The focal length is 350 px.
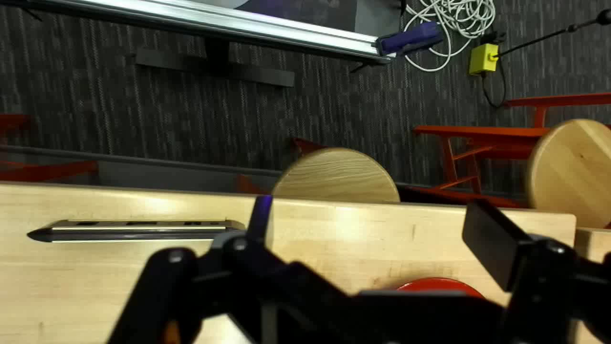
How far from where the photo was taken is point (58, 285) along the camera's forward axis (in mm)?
417

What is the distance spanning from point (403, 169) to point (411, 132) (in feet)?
0.608

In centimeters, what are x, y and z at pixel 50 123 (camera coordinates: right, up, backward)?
(-96.2, 18.4, -131.5)

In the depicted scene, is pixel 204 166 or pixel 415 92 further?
pixel 415 92

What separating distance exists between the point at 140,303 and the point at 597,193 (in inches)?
45.45

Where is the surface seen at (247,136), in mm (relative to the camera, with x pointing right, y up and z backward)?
(-256, 155, -1505)

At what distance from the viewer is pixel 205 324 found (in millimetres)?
452

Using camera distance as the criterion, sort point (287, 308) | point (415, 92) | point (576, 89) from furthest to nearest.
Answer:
point (576, 89), point (415, 92), point (287, 308)

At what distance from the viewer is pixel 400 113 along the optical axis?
1.705 m

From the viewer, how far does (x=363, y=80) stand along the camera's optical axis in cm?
163.3

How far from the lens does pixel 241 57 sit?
57.77 inches

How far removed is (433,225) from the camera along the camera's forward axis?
526 millimetres

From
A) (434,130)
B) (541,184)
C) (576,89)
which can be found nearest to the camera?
(541,184)

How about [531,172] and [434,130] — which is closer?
[531,172]

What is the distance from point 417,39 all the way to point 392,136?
110.7 cm

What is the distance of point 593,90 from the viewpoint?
6.661 ft

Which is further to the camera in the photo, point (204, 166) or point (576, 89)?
point (576, 89)

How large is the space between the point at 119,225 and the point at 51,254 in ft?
0.309

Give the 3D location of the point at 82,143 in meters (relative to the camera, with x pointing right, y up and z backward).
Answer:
(-0.862, 0.115, -1.347)

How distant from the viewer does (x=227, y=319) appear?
459 mm

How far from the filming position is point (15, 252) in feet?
1.325

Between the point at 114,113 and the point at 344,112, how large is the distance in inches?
37.76

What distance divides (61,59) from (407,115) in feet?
4.837
